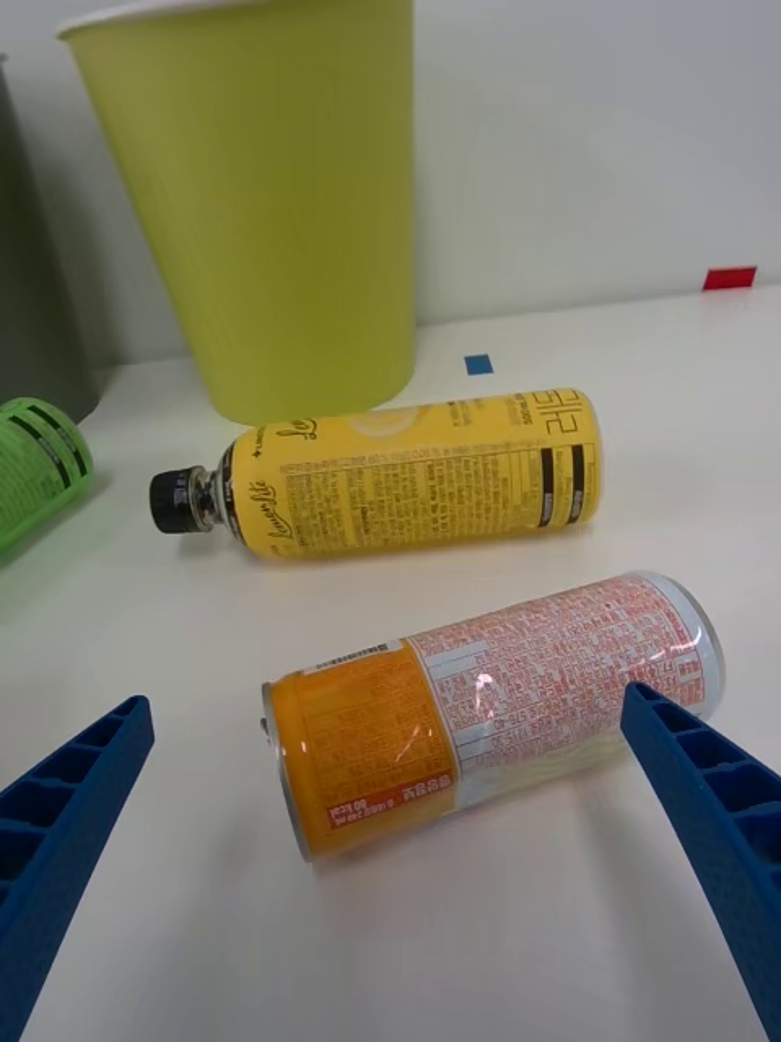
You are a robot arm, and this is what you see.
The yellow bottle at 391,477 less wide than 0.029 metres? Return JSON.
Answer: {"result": false}
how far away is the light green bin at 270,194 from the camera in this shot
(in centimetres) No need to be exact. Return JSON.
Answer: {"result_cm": 34}
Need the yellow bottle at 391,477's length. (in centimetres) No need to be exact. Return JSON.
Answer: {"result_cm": 20}
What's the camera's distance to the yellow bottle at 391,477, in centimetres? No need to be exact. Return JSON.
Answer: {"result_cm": 28}
